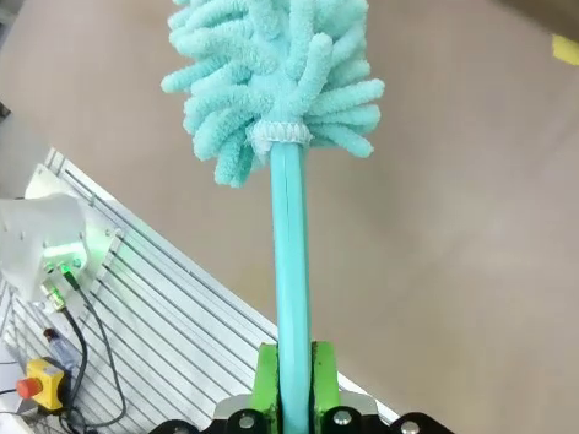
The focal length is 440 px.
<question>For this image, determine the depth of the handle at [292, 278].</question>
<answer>0.12 metres</answer>
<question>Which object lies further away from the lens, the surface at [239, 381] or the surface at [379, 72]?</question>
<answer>the surface at [239, 381]</answer>
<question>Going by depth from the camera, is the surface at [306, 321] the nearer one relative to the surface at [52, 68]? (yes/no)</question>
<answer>yes</answer>
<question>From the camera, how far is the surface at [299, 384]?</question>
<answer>0.12 metres</answer>
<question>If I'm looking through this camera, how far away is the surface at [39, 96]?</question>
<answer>0.57 metres</answer>
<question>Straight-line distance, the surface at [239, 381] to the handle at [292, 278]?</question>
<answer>0.55 metres</answer>
